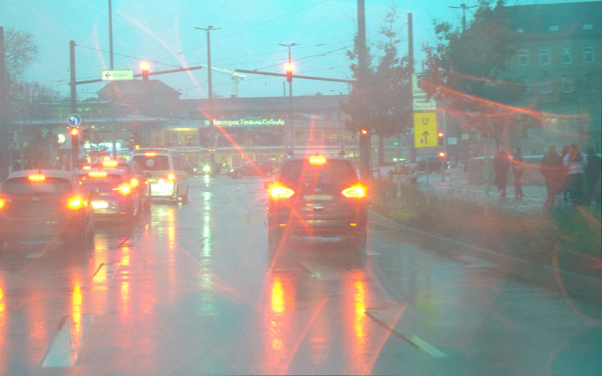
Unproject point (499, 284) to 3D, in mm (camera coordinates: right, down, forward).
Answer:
(4940, 2462, 26525)

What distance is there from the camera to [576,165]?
2774 centimetres

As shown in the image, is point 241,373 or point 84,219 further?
point 84,219

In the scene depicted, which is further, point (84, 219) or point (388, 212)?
point (388, 212)

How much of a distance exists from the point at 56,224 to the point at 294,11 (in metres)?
10.3

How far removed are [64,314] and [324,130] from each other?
33.2 ft

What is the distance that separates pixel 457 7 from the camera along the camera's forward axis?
26463 mm

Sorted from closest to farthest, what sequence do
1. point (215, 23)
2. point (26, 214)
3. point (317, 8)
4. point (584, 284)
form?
1. point (584, 284)
2. point (26, 214)
3. point (317, 8)
4. point (215, 23)

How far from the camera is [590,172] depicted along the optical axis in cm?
2772

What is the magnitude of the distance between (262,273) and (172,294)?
33092 mm

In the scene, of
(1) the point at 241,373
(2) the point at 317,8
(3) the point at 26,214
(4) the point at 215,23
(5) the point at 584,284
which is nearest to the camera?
(1) the point at 241,373

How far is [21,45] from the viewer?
164 feet

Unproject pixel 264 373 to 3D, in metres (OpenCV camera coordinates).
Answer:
(-0.25, 1.40, 8.01)

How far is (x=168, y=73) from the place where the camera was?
5109cm

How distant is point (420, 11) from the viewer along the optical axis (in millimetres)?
26589

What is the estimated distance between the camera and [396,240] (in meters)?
26.9

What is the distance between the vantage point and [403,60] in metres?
26.8

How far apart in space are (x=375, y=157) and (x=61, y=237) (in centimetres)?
1029

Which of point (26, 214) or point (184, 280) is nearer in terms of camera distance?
point (26, 214)

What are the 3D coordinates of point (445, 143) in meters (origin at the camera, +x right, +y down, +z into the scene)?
(3.67, -1.00, 26.86)

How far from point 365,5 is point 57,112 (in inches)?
1073

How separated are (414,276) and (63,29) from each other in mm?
28820

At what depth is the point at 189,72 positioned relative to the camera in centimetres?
5134
